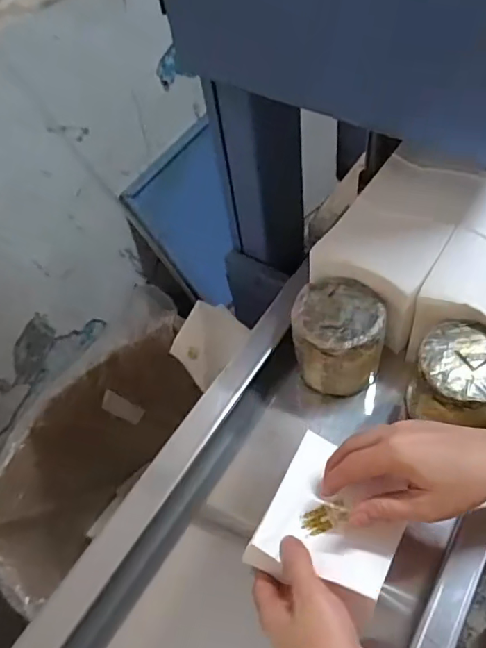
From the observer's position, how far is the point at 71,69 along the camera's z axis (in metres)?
1.21

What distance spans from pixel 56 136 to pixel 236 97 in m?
0.69

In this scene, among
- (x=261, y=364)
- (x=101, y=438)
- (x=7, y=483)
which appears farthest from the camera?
(x=101, y=438)

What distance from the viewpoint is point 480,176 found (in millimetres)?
584

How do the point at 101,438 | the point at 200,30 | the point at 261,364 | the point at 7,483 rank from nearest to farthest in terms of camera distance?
the point at 261,364 → the point at 200,30 → the point at 7,483 → the point at 101,438

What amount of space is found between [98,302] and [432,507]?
1266mm

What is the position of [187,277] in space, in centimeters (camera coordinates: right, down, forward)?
(-13.1, -11.6, 152.0)

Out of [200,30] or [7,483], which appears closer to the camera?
[200,30]

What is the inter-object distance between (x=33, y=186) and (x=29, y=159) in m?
0.06

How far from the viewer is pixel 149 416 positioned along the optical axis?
3.162 feet

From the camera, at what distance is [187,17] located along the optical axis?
1.997 ft

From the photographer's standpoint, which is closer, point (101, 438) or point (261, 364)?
point (261, 364)

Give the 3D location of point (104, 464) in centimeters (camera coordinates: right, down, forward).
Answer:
(-23.6, 26.2, 97.4)

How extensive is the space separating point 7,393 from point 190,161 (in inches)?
28.28

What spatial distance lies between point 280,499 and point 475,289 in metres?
0.31

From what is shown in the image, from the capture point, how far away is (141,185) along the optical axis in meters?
1.41

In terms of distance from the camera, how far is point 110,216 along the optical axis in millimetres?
1420

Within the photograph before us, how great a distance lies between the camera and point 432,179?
588mm

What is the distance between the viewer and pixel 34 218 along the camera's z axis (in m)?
1.26

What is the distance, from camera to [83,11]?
1.18 metres

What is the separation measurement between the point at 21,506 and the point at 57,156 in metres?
0.78

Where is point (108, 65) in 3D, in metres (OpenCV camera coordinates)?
(-0.271, -0.553, 1.268)

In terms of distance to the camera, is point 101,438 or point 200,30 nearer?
point 200,30
